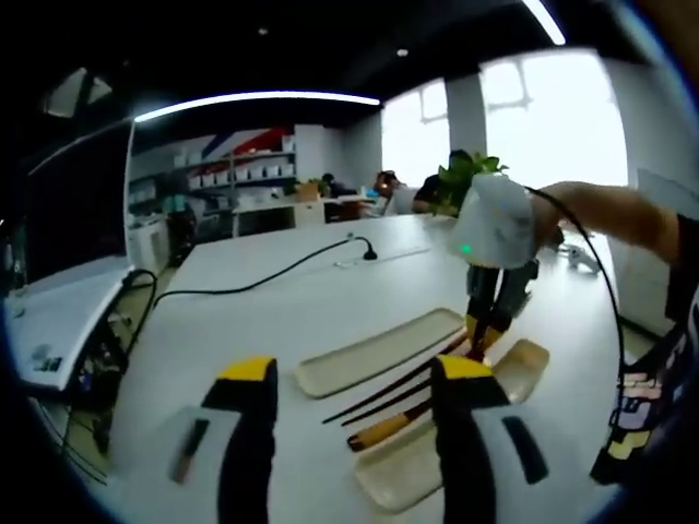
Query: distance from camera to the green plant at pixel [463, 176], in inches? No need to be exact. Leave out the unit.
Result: 35
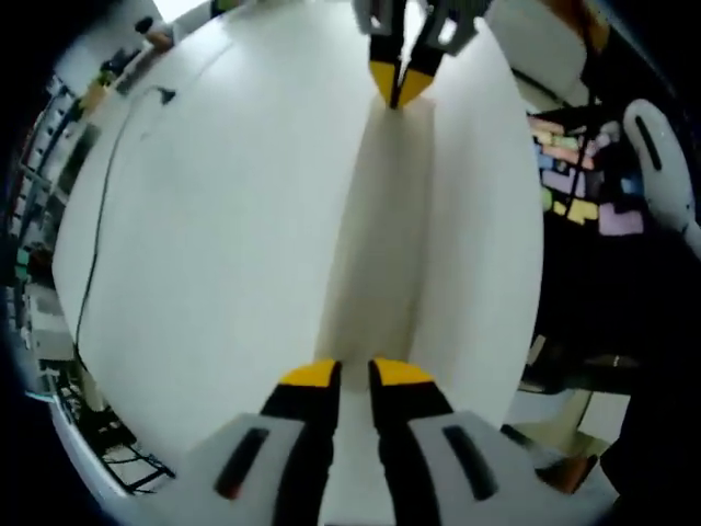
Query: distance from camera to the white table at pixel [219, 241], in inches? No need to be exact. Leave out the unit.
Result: 7
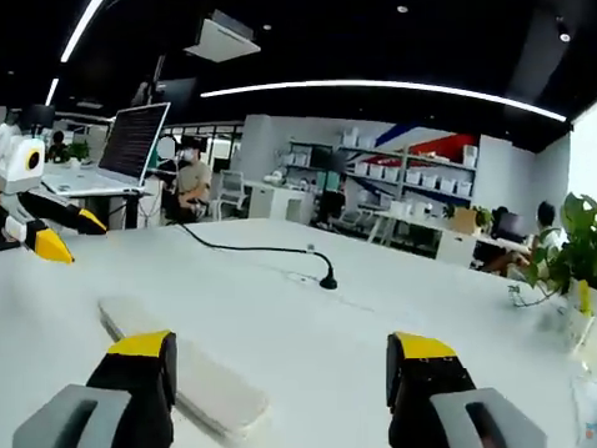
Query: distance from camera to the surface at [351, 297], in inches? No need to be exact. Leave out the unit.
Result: 20
